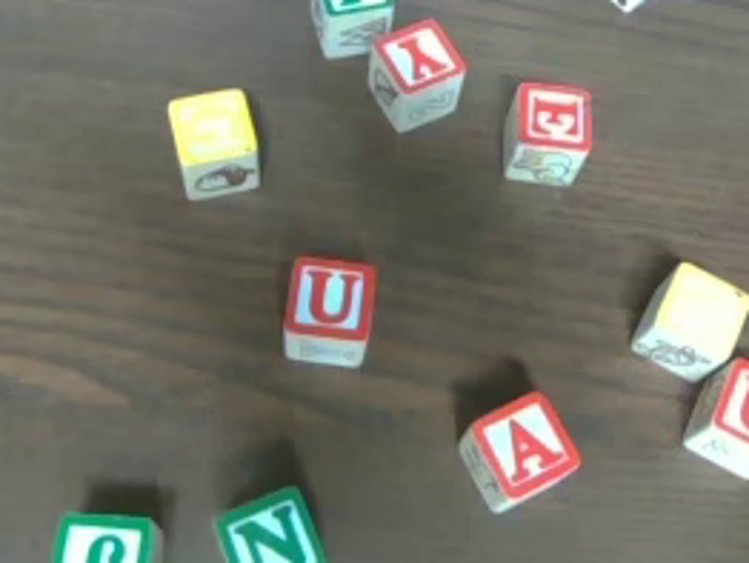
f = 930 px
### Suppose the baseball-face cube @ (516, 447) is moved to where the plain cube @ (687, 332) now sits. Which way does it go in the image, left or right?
Right

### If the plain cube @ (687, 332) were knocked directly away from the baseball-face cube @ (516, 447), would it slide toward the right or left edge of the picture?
Right

